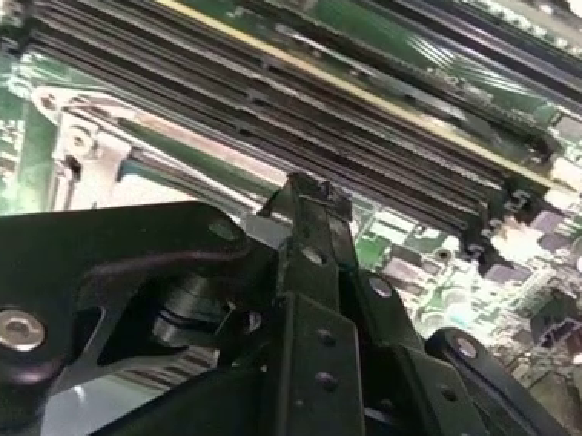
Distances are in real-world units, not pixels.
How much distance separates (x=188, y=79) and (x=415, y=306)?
10.3 centimetres

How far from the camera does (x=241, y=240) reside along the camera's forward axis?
11.1 cm

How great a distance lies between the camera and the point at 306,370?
8.1cm

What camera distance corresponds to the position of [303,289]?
10.5 cm

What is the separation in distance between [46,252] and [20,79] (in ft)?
0.36

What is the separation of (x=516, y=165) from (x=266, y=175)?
67 millimetres

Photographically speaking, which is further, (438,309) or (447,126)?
(438,309)

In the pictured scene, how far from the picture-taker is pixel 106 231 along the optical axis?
92mm

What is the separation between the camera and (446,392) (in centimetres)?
9.3

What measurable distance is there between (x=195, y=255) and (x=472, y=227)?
0.10 m

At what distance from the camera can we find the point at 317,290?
107 millimetres

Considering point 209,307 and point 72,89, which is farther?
point 72,89

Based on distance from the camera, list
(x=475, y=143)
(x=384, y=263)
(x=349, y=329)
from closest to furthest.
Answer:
(x=349, y=329), (x=475, y=143), (x=384, y=263)

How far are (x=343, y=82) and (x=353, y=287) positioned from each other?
0.06m

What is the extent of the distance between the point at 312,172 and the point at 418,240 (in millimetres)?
41

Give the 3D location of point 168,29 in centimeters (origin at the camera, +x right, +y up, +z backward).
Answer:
(-3.1, 4.8, -15.5)

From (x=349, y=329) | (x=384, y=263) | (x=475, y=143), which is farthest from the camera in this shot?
(x=384, y=263)

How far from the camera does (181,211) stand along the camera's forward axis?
0.11m

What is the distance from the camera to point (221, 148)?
17.4 centimetres

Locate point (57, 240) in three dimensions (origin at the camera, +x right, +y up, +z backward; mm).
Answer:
(-33, -3, -85)

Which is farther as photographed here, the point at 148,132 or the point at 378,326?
the point at 148,132

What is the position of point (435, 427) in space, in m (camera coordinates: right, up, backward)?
(0.020, -0.029, -0.083)

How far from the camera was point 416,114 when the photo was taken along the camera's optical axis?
0.15 m
